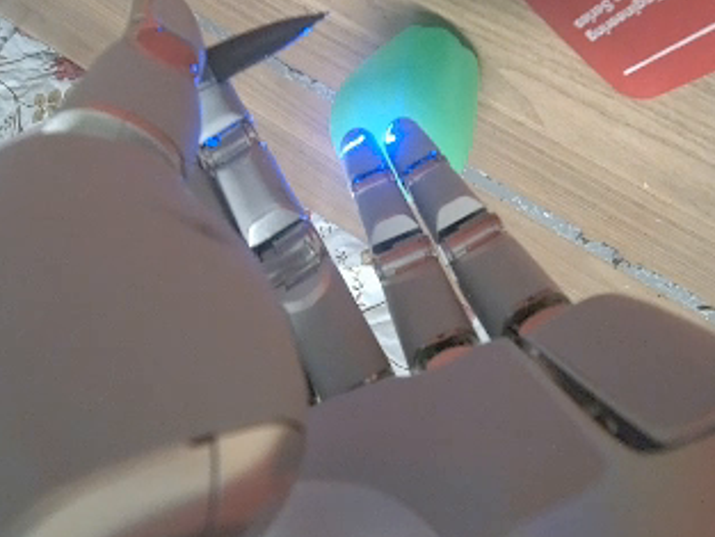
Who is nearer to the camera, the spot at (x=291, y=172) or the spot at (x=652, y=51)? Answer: spot at (x=652, y=51)
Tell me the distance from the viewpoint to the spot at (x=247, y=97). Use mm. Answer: 439
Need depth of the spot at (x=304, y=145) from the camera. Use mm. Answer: 460
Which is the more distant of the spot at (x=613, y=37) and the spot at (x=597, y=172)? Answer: spot at (x=597, y=172)
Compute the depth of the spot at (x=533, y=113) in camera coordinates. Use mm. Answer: 259
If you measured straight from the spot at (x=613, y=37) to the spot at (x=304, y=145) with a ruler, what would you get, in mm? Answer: 333
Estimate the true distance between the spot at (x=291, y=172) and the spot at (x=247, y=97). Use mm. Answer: 110
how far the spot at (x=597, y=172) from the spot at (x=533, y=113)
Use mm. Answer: 47
